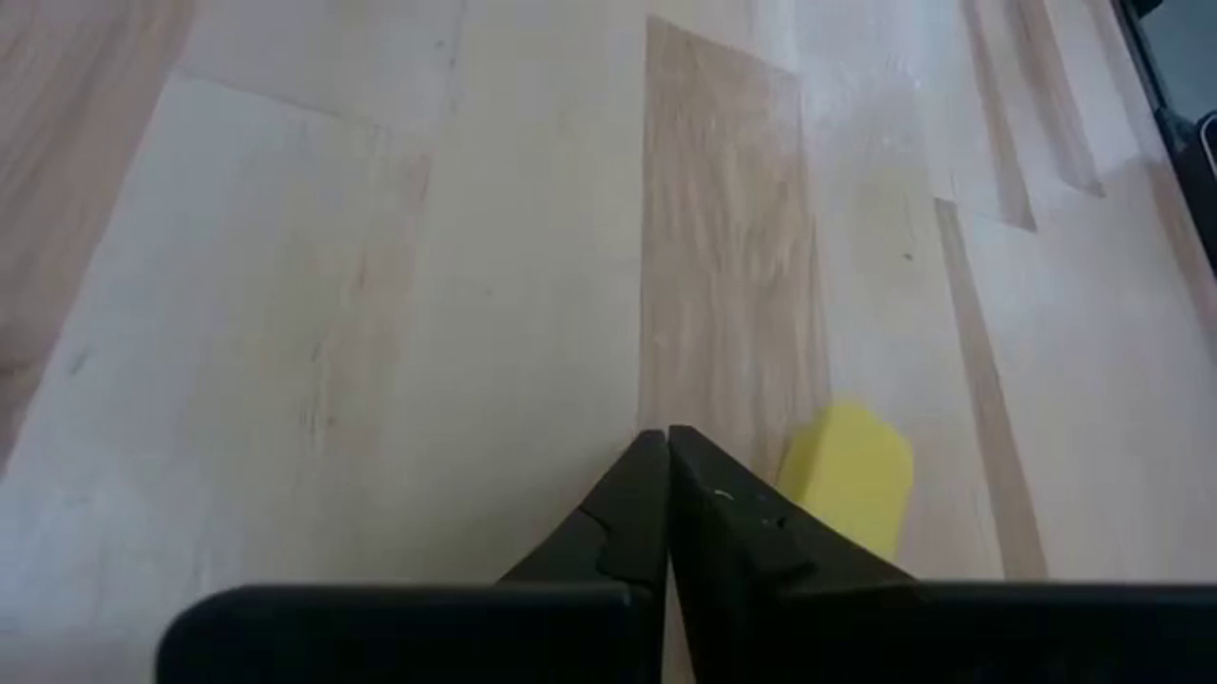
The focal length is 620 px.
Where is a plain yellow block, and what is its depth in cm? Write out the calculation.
Location: (850, 466)
Opposite edges: (797, 433), (906, 506)
Size in the image = √((906 − 797)² + (506 − 433)²) = 131 px
True size ≈ 2.9 cm
Distance from the camera = focal length × true size ÷ size in the image = 620 × 2.9 ÷ 131 = 13.7 cm
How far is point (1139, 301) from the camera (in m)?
0.215
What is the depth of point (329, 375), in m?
0.106
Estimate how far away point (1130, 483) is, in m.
0.181
